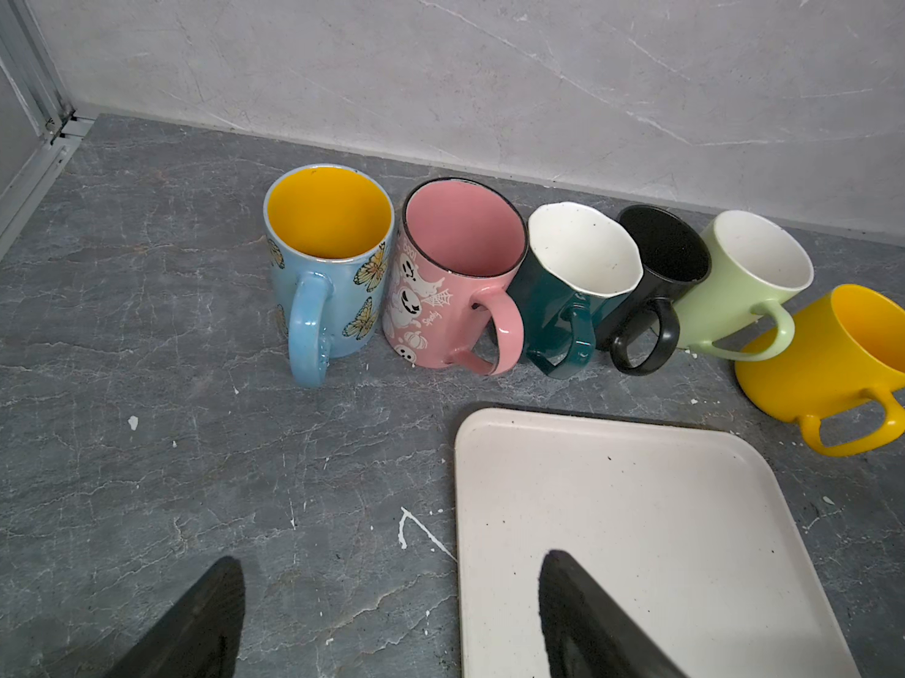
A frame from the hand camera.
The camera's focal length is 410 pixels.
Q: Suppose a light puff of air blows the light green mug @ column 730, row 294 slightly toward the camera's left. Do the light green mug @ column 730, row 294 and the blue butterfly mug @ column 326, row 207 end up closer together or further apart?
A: Closer together
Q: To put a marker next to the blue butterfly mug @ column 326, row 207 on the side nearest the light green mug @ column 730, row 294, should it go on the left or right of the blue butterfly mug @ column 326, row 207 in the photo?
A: Right
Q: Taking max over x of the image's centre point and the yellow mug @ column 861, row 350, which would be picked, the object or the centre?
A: The object
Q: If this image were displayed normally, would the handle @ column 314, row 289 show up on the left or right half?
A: Left
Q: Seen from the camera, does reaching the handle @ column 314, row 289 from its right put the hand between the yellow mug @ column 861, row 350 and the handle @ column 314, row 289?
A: Yes
